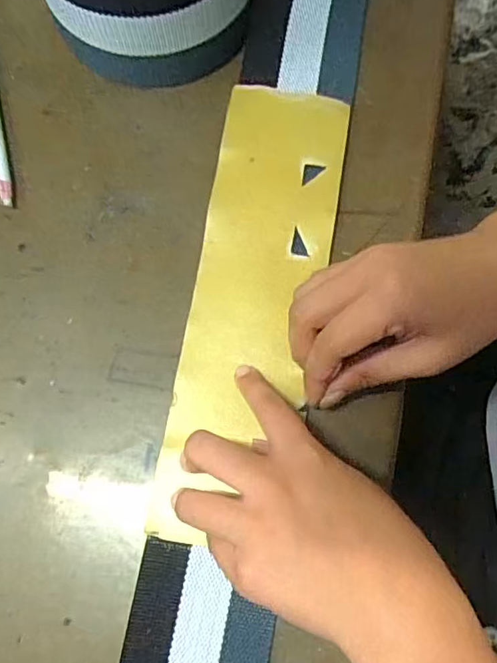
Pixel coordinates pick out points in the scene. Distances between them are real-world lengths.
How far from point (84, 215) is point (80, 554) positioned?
200mm

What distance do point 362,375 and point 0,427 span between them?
20.3 cm

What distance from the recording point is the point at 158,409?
0.295 meters

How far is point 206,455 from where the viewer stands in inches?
9.08

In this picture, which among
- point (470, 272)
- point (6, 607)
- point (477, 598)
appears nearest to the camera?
point (470, 272)

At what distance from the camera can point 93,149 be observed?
35.2 cm

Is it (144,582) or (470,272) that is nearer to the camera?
(470,272)

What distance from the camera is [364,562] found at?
7.60 inches

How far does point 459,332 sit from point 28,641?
0.872 feet

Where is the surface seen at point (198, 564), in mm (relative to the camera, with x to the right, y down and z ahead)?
(-26, 123, 264)

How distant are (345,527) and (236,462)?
55 millimetres

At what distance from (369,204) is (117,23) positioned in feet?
0.583

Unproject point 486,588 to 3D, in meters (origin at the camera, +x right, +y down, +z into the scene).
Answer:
(0.180, 0.194, 0.367)

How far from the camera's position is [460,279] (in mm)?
237

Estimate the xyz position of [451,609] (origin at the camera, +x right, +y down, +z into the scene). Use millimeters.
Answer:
(78, 106, 185)

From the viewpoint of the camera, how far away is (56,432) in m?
0.294

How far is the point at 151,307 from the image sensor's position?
31.7cm

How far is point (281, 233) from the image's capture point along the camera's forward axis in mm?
323

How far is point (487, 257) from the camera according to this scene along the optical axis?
9.58 inches

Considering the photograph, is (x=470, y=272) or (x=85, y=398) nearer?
(x=470, y=272)

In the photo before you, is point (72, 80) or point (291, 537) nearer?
point (291, 537)

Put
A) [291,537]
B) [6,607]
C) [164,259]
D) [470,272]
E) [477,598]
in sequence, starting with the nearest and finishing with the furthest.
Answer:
[291,537]
[470,272]
[6,607]
[164,259]
[477,598]

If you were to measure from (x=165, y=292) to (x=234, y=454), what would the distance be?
126 mm
